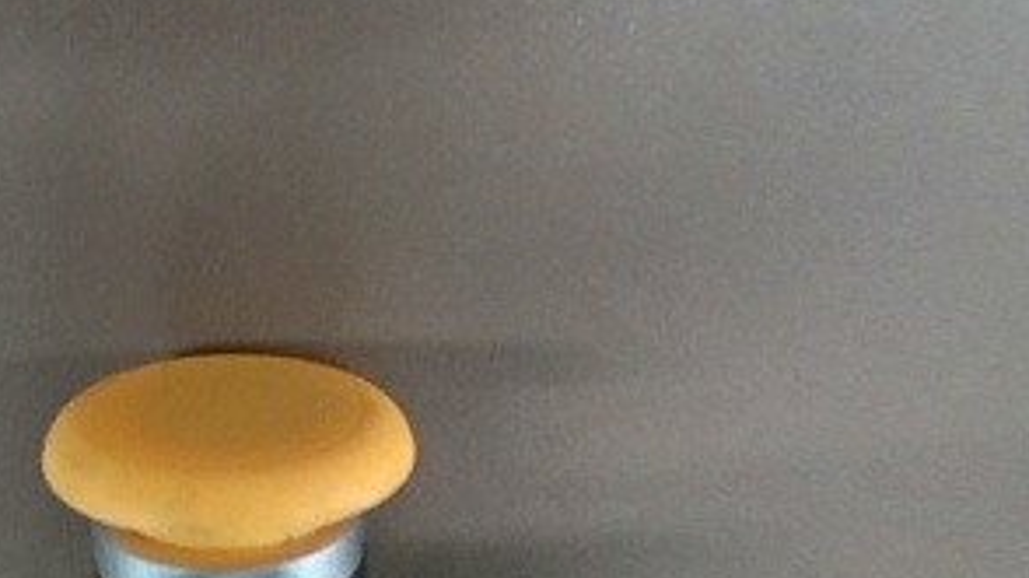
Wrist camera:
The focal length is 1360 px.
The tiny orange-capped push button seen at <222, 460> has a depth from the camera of 13.5 cm.
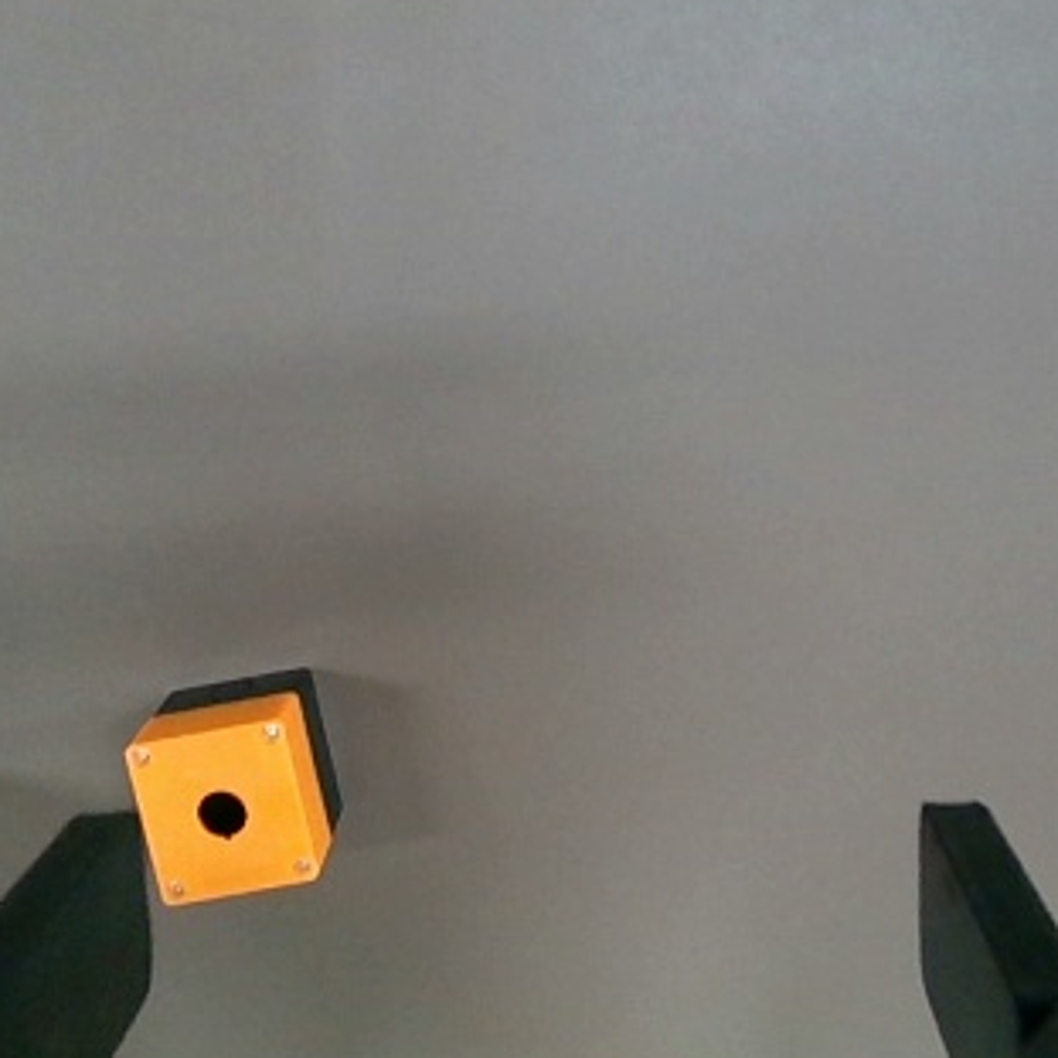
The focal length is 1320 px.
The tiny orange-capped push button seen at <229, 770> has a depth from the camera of 58.6 cm.
